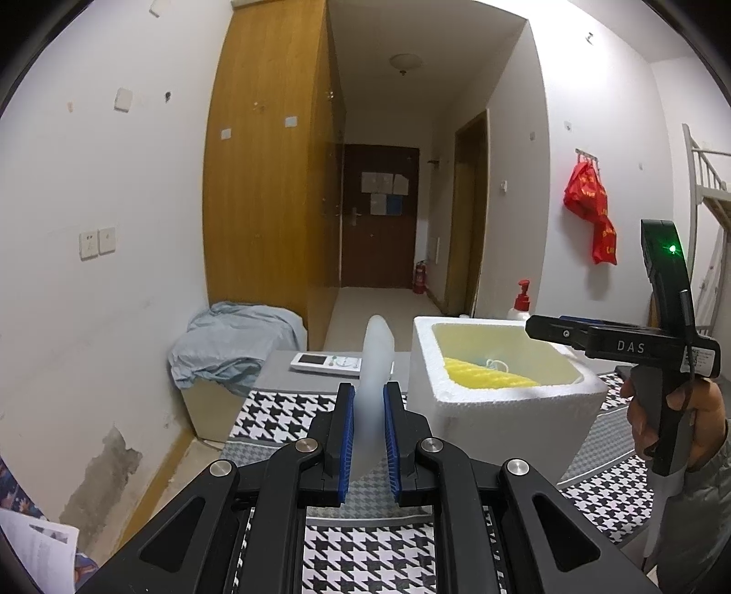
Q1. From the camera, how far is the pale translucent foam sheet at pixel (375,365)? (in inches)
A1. 5.1 inches

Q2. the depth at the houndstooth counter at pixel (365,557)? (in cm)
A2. 19.5 centimeters

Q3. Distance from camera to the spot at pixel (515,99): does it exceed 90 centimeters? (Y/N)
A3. Y

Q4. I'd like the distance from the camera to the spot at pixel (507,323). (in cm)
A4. 33.9 centimeters

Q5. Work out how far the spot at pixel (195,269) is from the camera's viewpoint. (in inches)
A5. 50.0 inches

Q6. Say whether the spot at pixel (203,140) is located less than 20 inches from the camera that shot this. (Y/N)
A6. N

